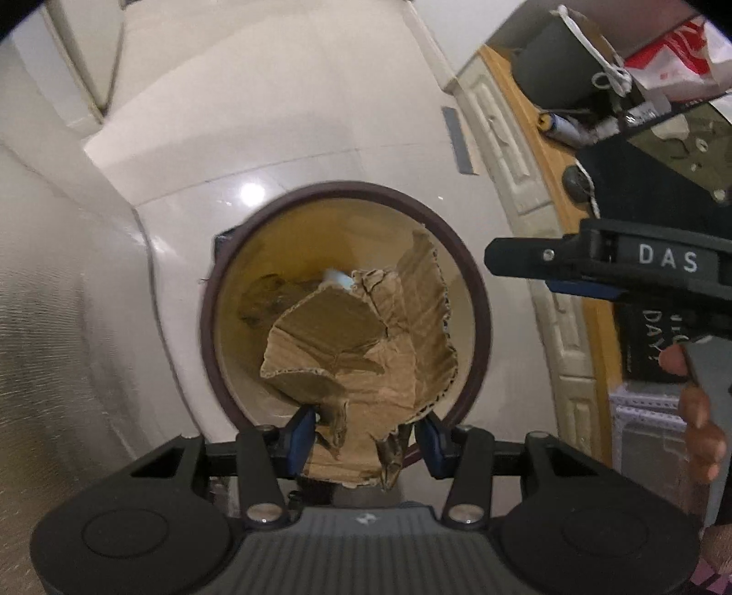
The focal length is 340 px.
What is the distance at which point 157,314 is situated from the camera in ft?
2.163

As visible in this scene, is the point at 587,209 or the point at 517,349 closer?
the point at 587,209

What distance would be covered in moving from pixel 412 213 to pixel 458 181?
726 mm

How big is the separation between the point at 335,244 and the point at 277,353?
26.5 cm

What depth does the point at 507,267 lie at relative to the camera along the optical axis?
5.27 inches

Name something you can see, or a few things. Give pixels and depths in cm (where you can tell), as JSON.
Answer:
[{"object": "red-and-white plastic bag", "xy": [676, 55]}, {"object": "round trash bin", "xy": [219, 284], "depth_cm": 24.3}]

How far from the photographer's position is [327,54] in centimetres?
79.1

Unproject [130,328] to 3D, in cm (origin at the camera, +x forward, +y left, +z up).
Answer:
(48.1, 40.1, 1.0)

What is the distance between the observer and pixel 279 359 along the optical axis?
13.7 cm

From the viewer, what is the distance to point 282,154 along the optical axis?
2.484 feet

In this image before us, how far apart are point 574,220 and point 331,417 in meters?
0.842

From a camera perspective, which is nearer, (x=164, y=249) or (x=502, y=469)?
(x=502, y=469)

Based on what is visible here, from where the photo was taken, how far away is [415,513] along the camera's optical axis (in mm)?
61

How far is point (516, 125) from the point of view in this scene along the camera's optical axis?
0.722m

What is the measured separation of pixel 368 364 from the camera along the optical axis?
14.5 centimetres

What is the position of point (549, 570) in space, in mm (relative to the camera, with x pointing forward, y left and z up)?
(40, -30, -39)

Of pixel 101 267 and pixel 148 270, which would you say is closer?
pixel 101 267

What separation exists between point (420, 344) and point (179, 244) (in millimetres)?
744
